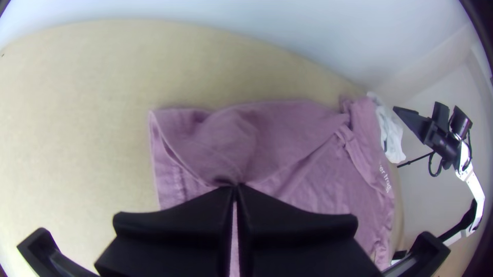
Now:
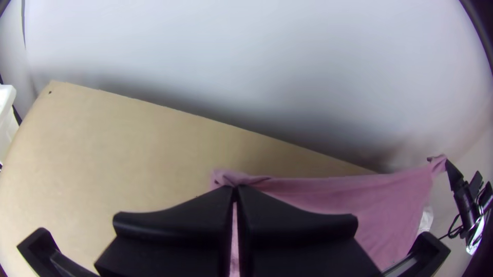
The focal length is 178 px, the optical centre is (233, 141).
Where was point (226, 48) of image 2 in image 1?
out of view
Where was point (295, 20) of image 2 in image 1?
out of view
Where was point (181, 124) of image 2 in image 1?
[109, 27]
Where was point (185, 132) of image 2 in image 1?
[112, 31]
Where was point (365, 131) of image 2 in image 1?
[309, 32]
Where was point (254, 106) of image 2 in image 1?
[185, 14]
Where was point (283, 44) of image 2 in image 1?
out of view
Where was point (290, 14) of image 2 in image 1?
out of view
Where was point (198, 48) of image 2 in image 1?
out of view
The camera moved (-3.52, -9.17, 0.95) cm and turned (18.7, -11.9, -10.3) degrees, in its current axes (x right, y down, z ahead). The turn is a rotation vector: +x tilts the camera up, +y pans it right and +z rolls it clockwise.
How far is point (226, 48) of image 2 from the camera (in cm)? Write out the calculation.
In image 1: out of view, so can't triangulate
Depth ≈ 26.2 cm
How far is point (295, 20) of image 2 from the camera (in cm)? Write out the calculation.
In image 1: out of view, so can't triangulate
Depth ≈ 21.2 cm
